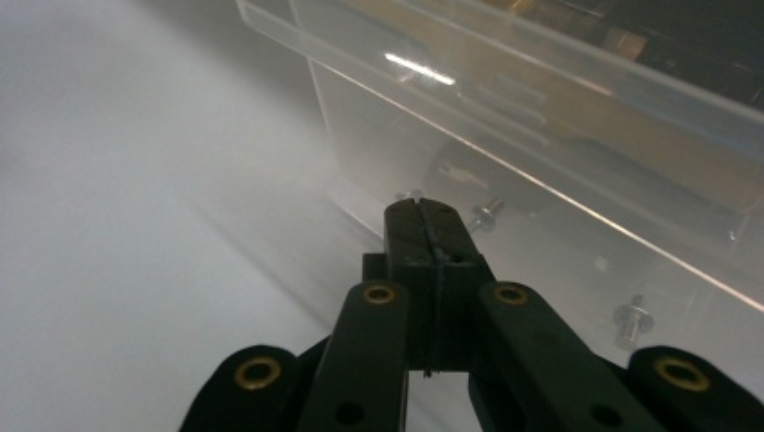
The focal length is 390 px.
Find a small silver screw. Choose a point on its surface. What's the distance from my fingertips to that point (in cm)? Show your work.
Where the fingertips would meet: at (412, 238), depth ≈ 11.2 cm
Small silver screw: at (633, 319), depth ≈ 13.2 cm
Ahead = object depth - fingertip depth = 13.2 - 11.2 = 2.0 cm
Right of the fingertips ≈ 7.6 cm
Down from the fingertips ≈ 2.9 cm
Total distance = √(ahead² + right² + down²) = √(2.0² + 7.6² + 2.9²) = 8.4 cm
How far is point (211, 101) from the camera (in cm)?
19.3
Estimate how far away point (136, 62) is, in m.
0.21
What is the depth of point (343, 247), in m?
0.15
